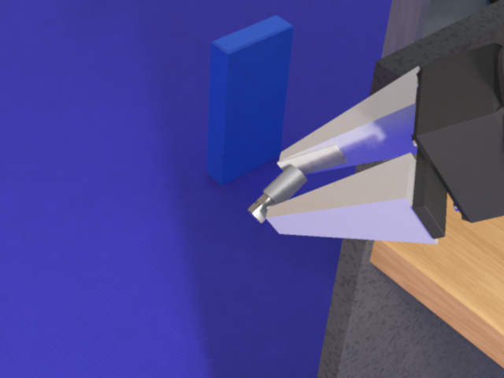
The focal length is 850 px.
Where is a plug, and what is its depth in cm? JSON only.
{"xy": [278, 191], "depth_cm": 42.5}
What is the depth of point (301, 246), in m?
1.723
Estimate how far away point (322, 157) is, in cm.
42.8
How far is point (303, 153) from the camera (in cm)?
43.0
